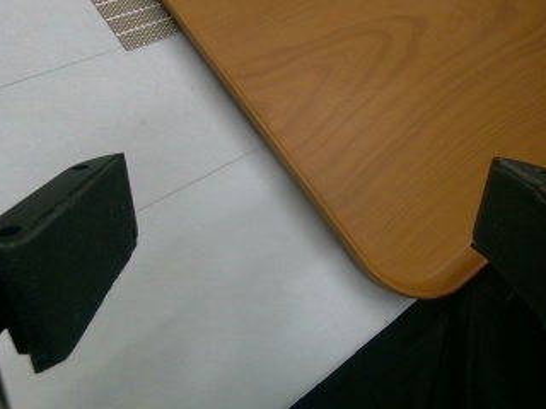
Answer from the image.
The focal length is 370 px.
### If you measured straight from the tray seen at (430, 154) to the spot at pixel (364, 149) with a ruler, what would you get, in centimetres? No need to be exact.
4 centimetres

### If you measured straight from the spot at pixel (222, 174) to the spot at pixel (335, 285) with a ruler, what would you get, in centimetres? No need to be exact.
8 centimetres

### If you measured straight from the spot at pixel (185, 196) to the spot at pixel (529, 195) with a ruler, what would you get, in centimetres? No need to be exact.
14 centimetres

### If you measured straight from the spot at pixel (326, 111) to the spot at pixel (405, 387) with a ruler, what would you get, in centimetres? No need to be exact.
14 centimetres

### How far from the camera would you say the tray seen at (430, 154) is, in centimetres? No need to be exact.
21 centimetres

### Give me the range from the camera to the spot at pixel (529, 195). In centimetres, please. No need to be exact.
7 centimetres

